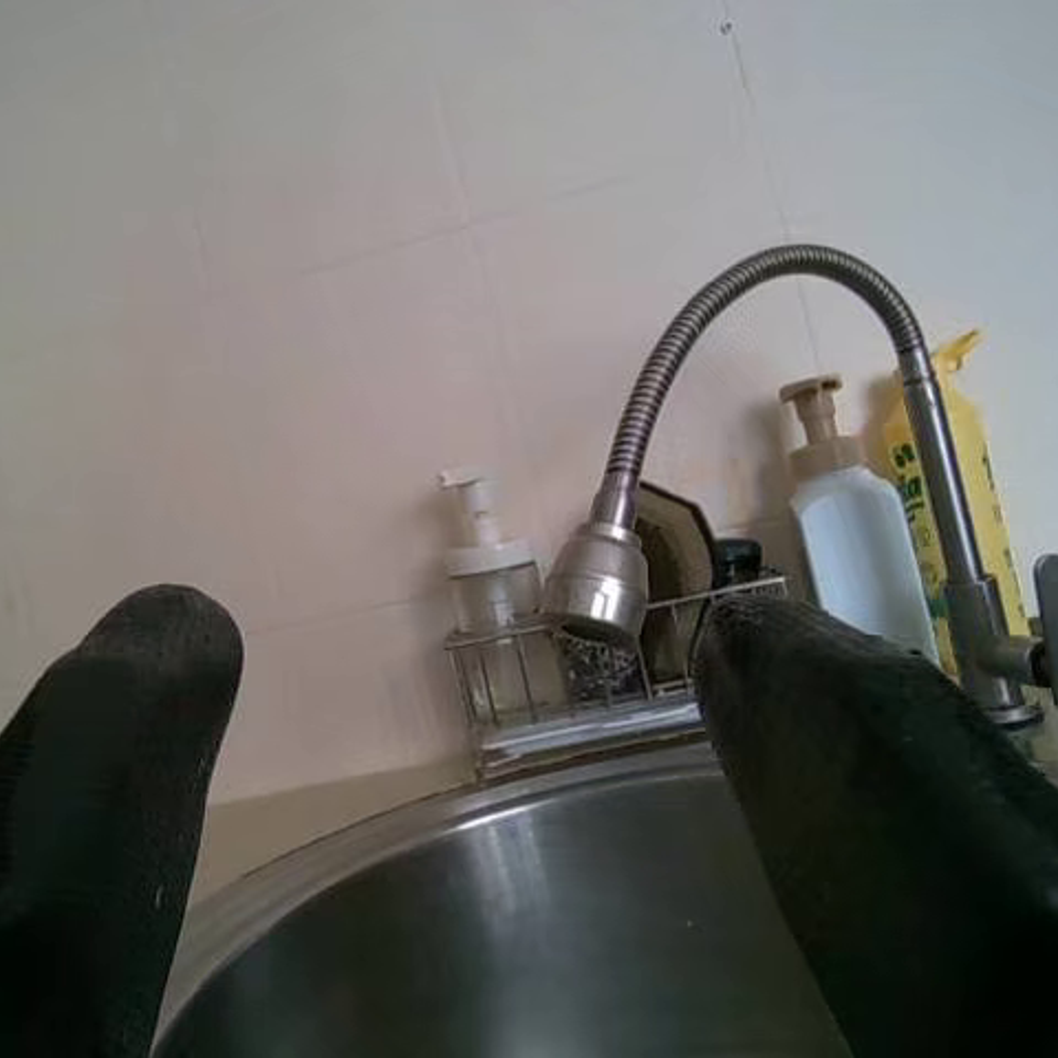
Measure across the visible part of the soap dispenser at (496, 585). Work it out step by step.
Actual span ≈ 15.3 cm
Edge pixels: (477, 469), (520, 719)
Span in the image = sqrt((520 - 477)^2 + (719 - 469)^2) = 254 px
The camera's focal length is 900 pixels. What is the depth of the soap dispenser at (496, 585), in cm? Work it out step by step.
Distance = focal length * actual span / span in the image = 900 * 15.3 / 254 = 54.2 cm
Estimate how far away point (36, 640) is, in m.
0.645
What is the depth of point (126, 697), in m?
0.076
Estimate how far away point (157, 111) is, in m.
0.626
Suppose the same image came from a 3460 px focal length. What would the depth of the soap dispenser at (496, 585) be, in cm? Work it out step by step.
Distance = focal length * actual span / span in the image = 3460 * 15.3 / 254 = 208.4 cm
